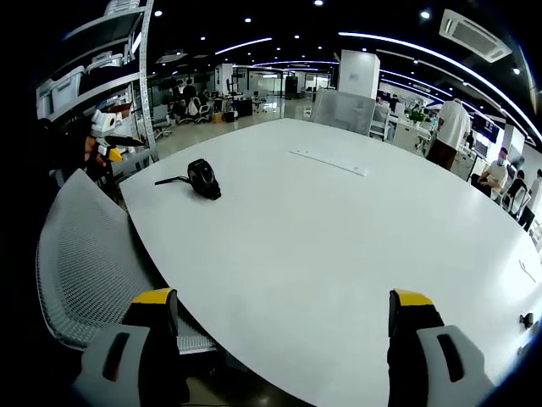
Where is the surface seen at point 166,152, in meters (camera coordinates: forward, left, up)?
(2.785, 2.088, 1.054)

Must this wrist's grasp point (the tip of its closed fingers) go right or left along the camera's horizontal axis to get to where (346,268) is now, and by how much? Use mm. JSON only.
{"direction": "right", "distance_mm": 114}

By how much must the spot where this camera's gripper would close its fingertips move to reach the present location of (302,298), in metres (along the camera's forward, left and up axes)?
(0.115, -0.033, -0.072)

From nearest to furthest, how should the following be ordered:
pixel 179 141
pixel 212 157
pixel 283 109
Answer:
pixel 212 157
pixel 179 141
pixel 283 109

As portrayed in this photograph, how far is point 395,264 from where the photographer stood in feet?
0.914

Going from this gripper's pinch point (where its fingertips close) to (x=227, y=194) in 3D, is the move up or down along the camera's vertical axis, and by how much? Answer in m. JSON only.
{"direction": "up", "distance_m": 0.097}

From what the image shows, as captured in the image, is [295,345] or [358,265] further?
[358,265]

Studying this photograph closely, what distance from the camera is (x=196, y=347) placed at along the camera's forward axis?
150 millimetres

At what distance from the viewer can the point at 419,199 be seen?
451 millimetres

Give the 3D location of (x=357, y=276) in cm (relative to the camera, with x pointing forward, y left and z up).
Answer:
(26.6, -13.4, -11.5)

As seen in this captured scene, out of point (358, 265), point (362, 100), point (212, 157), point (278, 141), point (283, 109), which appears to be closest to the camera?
point (358, 265)

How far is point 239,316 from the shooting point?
0.710 ft

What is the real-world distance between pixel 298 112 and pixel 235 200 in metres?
4.964

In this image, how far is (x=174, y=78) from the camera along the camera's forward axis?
4.132 metres

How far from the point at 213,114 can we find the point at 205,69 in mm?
2698

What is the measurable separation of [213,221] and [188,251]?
0.089m

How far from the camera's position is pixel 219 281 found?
0.259 metres

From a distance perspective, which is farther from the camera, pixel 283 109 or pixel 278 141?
pixel 283 109

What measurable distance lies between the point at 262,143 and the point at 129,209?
1.919 ft

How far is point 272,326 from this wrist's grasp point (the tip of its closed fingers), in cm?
12.8

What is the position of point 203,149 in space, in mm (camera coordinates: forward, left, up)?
(714, 326, 259)

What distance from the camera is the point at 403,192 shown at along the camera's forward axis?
1.562 ft

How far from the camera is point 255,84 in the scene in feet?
16.913

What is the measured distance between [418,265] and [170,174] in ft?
2.476

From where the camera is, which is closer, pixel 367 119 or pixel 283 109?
pixel 367 119

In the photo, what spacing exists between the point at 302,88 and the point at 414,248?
6.624 meters

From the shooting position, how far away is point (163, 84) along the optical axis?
3977mm
